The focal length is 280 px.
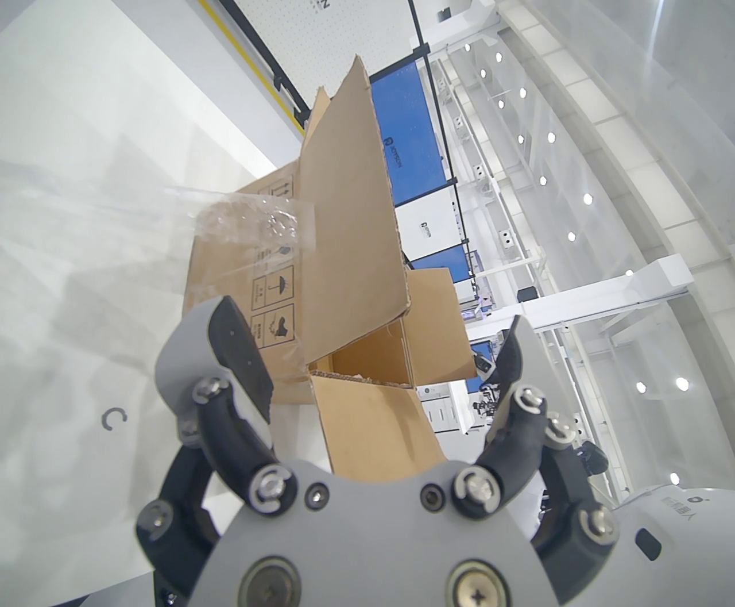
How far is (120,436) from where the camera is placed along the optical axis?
0.215 m

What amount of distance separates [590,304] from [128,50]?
17.851 feet

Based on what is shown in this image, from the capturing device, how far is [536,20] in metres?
5.039

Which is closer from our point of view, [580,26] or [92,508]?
[92,508]

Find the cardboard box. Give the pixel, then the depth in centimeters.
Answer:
[344, 229], 20.5 centimeters

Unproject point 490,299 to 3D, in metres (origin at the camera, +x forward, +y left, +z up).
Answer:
(6.151, -2.581, 0.092)

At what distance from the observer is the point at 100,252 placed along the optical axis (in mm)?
240

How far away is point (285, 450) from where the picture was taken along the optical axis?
0.383m

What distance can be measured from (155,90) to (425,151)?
9.377ft

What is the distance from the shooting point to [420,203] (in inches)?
132.97

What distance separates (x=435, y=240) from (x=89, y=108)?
403.1cm

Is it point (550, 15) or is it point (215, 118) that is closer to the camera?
point (215, 118)

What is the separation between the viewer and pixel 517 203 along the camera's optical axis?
21.305ft

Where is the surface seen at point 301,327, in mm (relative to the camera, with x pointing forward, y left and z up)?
(225, 60, -20)

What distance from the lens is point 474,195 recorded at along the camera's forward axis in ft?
21.173

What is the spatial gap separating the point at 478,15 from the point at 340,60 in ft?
18.340

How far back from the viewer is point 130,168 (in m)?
0.283

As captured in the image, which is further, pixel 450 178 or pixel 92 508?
pixel 450 178
